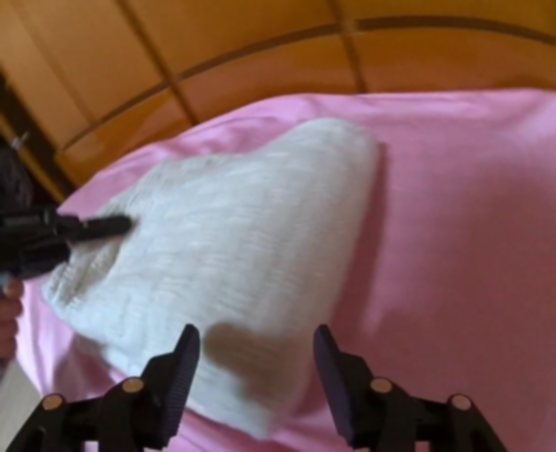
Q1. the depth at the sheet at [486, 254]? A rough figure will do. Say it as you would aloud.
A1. Seventeen centimetres

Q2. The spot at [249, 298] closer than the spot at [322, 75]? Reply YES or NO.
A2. YES

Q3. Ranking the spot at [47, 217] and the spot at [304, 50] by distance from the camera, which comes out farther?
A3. The spot at [304, 50]

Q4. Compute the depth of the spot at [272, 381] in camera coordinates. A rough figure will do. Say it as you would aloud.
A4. Twelve centimetres

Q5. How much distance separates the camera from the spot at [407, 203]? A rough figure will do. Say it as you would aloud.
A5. Twenty-three centimetres

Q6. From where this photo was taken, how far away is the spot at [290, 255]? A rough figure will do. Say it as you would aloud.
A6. Sixteen centimetres

